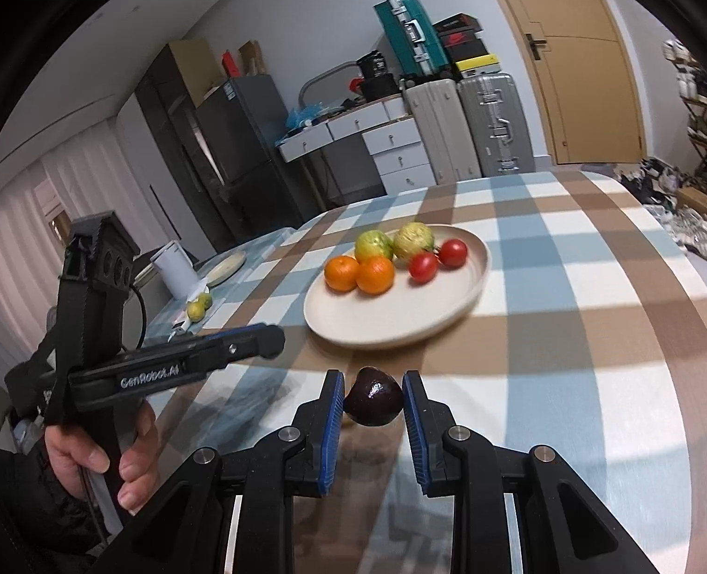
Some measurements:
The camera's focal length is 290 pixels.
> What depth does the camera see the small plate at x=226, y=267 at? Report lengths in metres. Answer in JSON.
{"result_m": 1.017}
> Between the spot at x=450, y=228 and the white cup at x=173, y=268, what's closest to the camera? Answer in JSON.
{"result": "spot at x=450, y=228"}
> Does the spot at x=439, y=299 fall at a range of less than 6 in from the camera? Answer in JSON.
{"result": false}
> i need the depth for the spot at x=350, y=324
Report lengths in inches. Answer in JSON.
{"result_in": 11.3}
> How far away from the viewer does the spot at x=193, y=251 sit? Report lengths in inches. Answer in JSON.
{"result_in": 126.9}
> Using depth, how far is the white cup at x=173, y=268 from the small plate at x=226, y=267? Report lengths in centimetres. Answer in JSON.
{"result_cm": 29.9}
